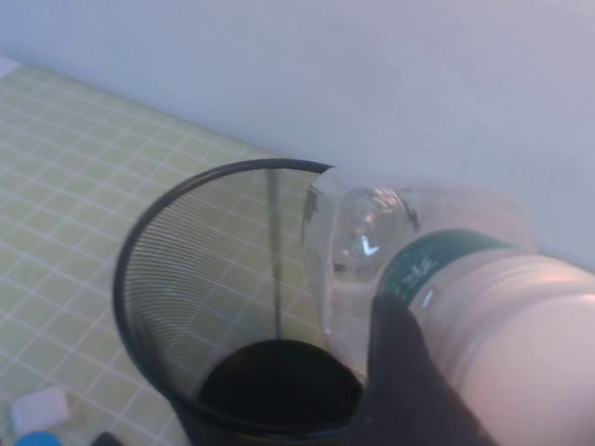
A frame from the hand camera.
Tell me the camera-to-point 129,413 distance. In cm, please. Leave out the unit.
66.1

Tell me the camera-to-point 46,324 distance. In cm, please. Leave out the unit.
75.6

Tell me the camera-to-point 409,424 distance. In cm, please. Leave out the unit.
6.5

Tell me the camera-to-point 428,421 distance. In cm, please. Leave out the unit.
6.5

